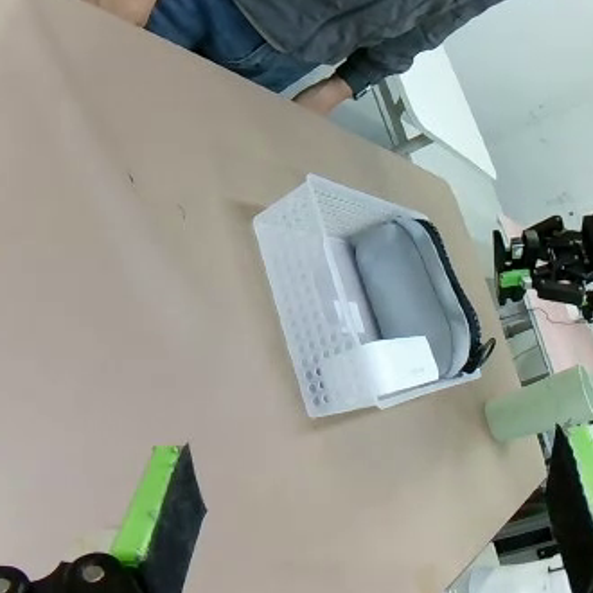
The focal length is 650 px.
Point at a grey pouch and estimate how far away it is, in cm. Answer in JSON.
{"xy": [417, 299], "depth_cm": 71.0}
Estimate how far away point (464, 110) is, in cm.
200.8
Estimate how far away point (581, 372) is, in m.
0.90
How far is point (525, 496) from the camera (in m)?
0.97
